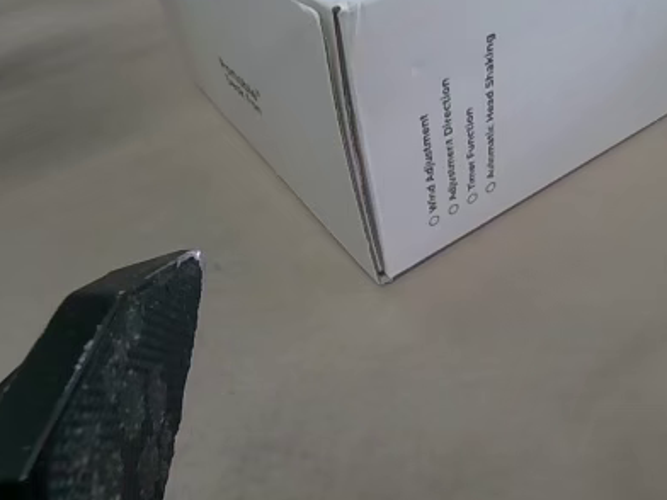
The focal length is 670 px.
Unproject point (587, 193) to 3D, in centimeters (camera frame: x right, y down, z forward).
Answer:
(7.9, -1.7, 20.2)

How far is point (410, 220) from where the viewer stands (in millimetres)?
179

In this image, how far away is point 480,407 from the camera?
0.528 feet

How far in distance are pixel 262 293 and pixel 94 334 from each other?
0.423 ft

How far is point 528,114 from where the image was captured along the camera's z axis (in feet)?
0.585

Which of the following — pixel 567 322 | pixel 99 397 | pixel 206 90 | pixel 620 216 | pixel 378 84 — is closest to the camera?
pixel 99 397

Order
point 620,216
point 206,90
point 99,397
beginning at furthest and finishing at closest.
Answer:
point 206,90
point 620,216
point 99,397

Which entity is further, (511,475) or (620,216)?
(620,216)

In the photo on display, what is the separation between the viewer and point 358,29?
0.135 metres

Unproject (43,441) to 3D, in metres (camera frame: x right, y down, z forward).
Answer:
(-0.025, 0.016, 0.061)

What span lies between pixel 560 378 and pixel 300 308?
7.3 centimetres

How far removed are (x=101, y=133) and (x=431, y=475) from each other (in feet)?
0.630

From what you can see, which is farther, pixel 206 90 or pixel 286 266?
pixel 206 90

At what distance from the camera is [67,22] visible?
349 millimetres

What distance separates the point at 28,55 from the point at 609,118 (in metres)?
0.274

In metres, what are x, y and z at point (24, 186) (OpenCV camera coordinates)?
(-0.115, -0.024, 0.257)

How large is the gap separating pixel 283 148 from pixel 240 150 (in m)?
0.045

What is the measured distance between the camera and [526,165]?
19.2cm

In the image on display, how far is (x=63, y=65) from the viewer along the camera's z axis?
0.319m

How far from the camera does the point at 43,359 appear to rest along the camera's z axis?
0.225 feet

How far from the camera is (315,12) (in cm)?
13.4

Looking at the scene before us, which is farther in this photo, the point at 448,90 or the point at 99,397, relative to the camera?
the point at 448,90

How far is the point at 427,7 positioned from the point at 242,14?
0.057 m
